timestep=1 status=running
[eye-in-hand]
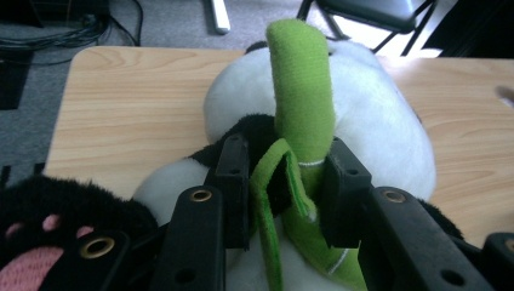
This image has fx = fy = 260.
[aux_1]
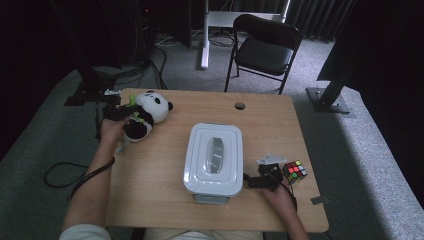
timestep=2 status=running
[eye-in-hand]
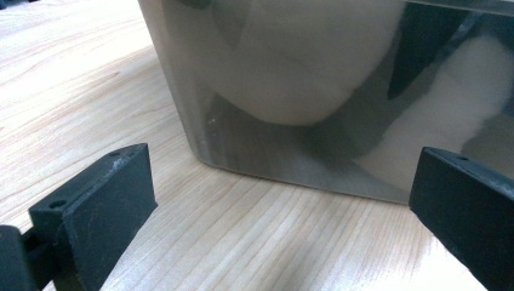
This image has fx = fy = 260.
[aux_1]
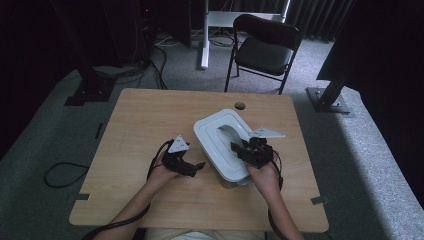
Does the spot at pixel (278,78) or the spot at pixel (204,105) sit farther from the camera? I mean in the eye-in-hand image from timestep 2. the spot at pixel (204,105)
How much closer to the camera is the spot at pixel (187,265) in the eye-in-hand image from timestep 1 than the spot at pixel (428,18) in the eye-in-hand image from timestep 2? 2.6 cm
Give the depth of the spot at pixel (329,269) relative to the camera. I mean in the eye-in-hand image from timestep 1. 8.5 cm
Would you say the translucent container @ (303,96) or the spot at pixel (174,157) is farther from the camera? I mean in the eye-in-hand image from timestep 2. the spot at pixel (174,157)
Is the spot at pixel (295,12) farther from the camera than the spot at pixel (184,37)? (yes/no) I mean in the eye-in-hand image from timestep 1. yes
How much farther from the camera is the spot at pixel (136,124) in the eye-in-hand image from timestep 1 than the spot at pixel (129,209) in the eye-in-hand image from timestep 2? 15.5 cm
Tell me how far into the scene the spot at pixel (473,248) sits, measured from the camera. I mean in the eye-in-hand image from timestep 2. 7.0 cm
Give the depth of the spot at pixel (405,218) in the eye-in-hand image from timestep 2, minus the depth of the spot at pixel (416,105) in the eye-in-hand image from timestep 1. -15.7 cm
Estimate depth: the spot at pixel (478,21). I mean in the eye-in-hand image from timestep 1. 118.9 cm
